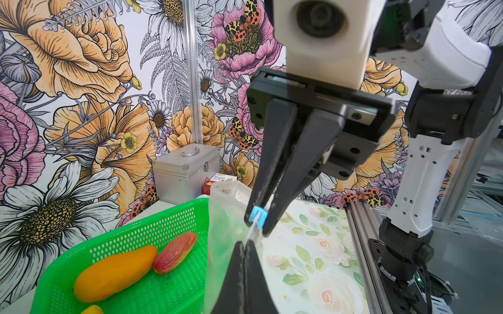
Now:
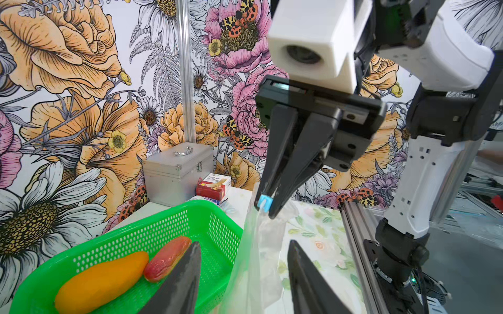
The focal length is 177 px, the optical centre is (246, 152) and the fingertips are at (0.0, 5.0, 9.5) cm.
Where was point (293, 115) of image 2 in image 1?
[292, 111]
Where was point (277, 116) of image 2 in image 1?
[273, 113]
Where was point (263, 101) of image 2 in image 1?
[256, 95]
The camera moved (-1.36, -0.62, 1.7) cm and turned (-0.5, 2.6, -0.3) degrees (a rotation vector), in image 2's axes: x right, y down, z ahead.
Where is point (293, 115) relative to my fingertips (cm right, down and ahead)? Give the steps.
Match in image 1: (292, 111)
Lens distortion: small
With the camera's turn undone = (292, 111) rotated by (0.5, -2.6, 0.3) degrees = (284, 110)
Shift in x = 284 - 293 = -9 px, too small to triangulate
Depth ≈ 14.1 cm
Right of the camera ≈ 3.7 cm
Down from the camera ≈ -2.7 cm
From the fingertips = (right, down, depth) - fingertips = (3.7, -2.7, 14.1) - (0.0, 5.0, 9.5) = (3.7, -7.7, 4.6) cm
Is that point where the fingertips would close? no
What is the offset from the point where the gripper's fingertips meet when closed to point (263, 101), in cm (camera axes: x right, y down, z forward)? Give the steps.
Match in image 1: (256, 95)
Lens distortion: small
With the camera's turn undone = (256, 95) rotated by (0.5, -2.6, 0.3) degrees = (248, 93)
Shift in x = 248 - 263 = -15 px
Pixels from centre = 248 - 246 = 2 px
Depth = (focal length × move right - pixels from centre × move ahead) / shift = (177 × (-1.36) - 2 × 1.7) / (-15) = (-240.72 - 3.4) / (-15) = -244.12 / (-15) = 16.3 cm
Right of the camera ≈ 1.6 cm
Down from the camera ≈ -4.4 cm
From the fingertips = (right, down, depth) - fingertips = (1.6, -4.4, 16.3) - (0.0, 5.0, 9.5) = (1.6, -9.4, 6.8) cm
Is that point where the fingertips would close? no
